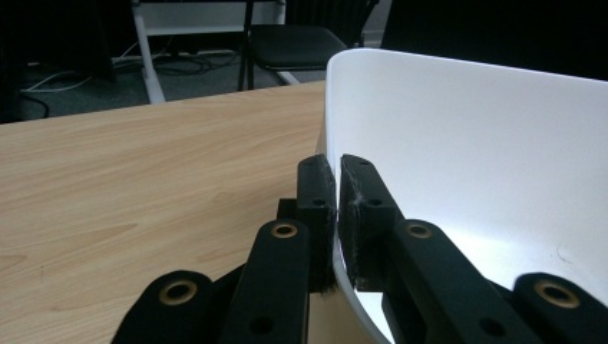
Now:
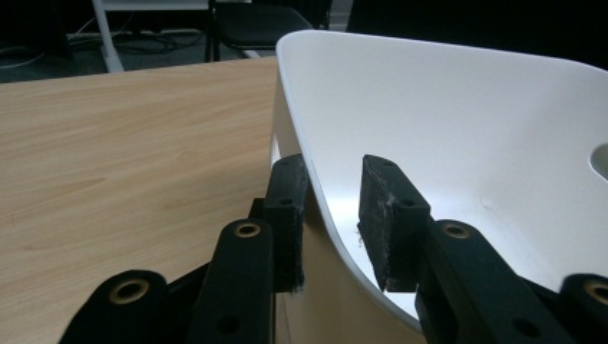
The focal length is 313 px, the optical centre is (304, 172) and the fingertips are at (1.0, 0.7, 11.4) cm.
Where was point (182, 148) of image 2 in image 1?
[218, 188]
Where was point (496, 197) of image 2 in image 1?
[576, 248]
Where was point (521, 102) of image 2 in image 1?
out of view
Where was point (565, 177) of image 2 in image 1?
out of view
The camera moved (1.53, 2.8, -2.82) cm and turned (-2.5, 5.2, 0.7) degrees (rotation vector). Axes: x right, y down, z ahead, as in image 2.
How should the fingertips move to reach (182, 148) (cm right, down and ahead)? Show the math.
Same point in image 1: (218, 188)
Lens distortion: small
With the camera's turn undone = (218, 188) rotated by (2.5, -5.2, -0.7) degrees = (187, 176)
Parallax in y = 176 - 148 = 28 px
Pixels from centre = 176 - 172 = 4 px
Depth = (focal length × move down - pixels from centre × move ahead) / parallax = (313 × 2.8 - 4 × (-2.82)) / 28 = (876.4 - (-11.28)) / 28 = 887.68 / 28 = 31.7 cm
Right of the camera = (x - centre x) × depth / focal length = (182 - 304) × 31.7 / 313 = -12.4 cm
Down from the camera = (y - centre y) × depth / focal length = (148 - 172) × 31.7 / 313 = -2.4 cm
From the fingertips = (right, down, depth) - fingertips = (-12.4, -2.4, 31.7) - (1.0, 0.7, 11.4) = (-13.4, -3.1, 20.3) cm
Between the fingers? no
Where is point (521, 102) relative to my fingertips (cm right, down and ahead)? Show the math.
Same point in image 1: out of view, so can't triangulate
Depth ≈ 25.1 cm
Right of the camera ≈ 17.6 cm
Down from the camera ≈ -5.7 cm
From the fingertips = (right, down, depth) - fingertips = (17.6, -5.7, 25.1) - (1.0, 0.7, 11.4) = (16.6, -6.4, 13.7) cm
Between the fingers? no
